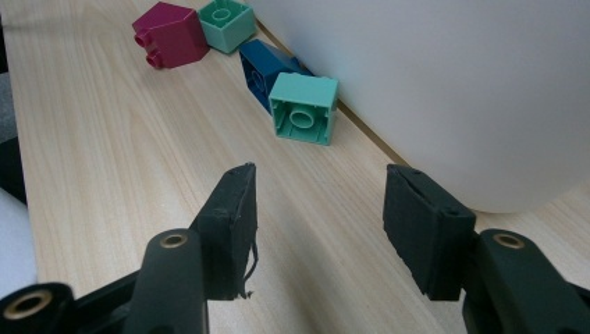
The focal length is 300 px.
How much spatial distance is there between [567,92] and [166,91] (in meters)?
0.203

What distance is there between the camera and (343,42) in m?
0.140

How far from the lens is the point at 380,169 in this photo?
160 millimetres

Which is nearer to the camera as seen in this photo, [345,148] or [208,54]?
[345,148]

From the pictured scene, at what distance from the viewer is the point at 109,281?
13.7 centimetres

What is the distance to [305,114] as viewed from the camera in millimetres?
163

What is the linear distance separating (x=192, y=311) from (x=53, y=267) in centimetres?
13.5

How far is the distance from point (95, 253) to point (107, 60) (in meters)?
0.153

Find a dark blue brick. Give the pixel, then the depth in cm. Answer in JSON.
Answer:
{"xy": [265, 74], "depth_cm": 15.9}

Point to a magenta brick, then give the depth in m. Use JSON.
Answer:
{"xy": [170, 34], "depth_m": 0.196}

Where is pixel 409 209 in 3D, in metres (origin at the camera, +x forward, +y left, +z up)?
(0.084, -0.032, -0.012)

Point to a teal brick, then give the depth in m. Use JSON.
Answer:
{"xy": [302, 107], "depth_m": 0.154}

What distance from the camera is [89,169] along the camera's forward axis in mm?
172

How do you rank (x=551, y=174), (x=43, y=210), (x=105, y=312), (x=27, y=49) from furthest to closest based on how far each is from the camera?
(x=27, y=49), (x=43, y=210), (x=551, y=174), (x=105, y=312)

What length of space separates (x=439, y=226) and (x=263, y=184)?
4.02 inches

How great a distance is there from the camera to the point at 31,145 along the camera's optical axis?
18.5cm

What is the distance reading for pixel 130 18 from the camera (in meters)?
0.254

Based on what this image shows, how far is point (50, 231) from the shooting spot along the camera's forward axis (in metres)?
0.152

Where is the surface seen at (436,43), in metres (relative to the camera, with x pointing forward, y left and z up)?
(0.098, -0.046, 0.040)

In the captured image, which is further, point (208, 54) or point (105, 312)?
point (208, 54)

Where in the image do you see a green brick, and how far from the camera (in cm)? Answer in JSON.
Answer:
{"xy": [224, 24], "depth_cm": 20.9}
